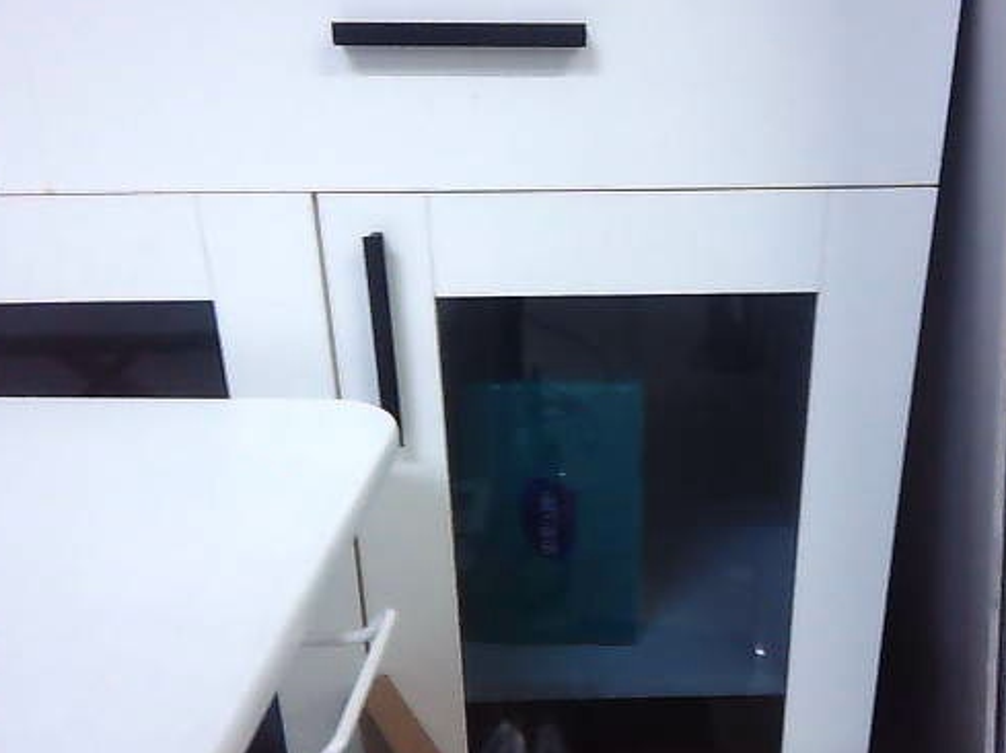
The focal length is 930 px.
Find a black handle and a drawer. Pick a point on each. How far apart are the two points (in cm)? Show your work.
Black handle: at (348, 33), depth ≈ 55.4 cm
Drawer: at (142, 27), depth ≈ 55.8 cm
Offset across the image ≈ 12.3 cm
Depth offset = 55.8 − 55.4 = 0.4 cm
Straight-line distance = √(offset across the image² + depth offset²) = √(12.3² + 0.4²) = 12.3 cm
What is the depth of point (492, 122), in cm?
58.7
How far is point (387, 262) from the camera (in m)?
0.62
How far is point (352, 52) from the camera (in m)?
0.57
